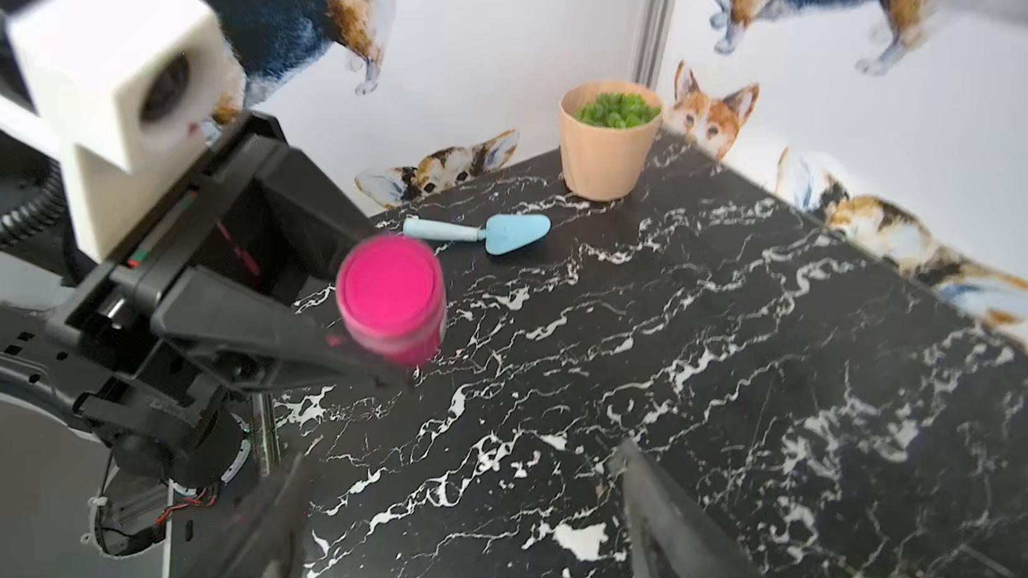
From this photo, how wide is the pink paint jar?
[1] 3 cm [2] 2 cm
1

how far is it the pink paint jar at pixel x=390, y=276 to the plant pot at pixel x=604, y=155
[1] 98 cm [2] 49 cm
2

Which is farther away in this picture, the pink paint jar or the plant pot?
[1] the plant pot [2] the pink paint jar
1

